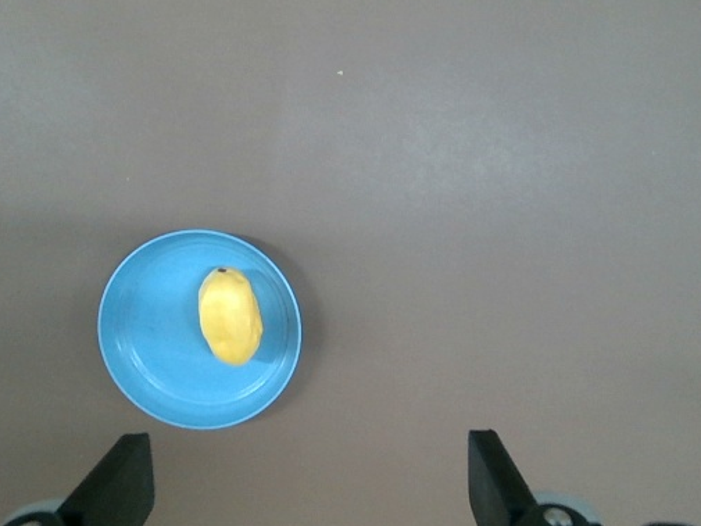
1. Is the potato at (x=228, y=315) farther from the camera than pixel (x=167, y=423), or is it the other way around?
pixel (x=167, y=423)
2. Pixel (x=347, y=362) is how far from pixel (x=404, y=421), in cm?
8.5 cm
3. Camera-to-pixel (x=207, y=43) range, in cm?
50.4 cm
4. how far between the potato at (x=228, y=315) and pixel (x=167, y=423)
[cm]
16.7 cm
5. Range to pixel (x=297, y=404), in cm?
55.4 cm
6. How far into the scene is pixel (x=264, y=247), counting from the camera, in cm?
53.2 cm
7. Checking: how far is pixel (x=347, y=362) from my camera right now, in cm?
54.8 cm
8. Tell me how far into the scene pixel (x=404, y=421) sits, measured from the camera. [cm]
55.7 cm
